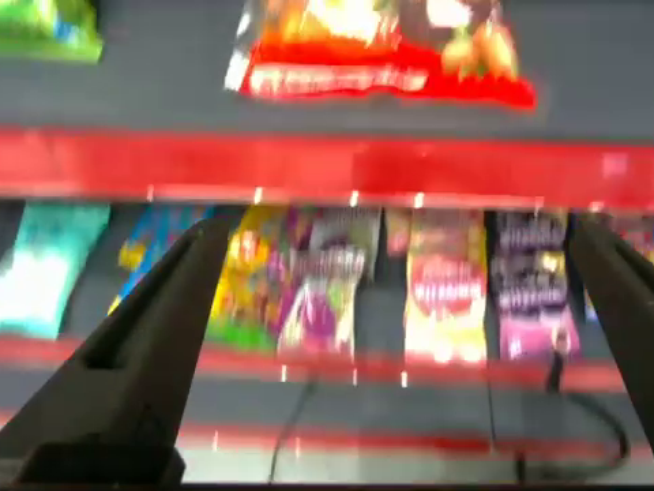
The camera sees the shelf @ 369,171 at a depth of 25.9cm.
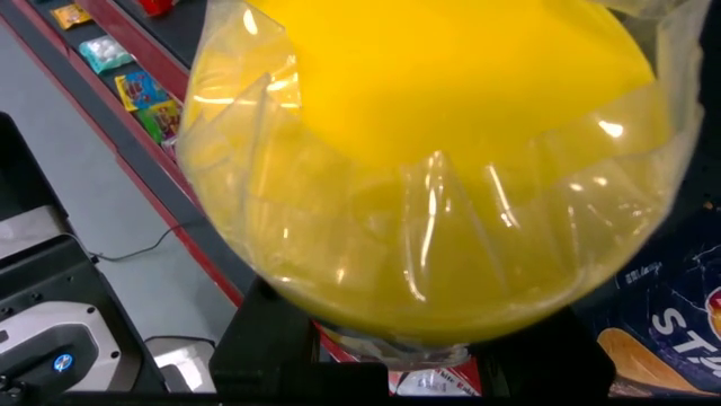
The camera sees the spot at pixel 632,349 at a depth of 20.5cm.
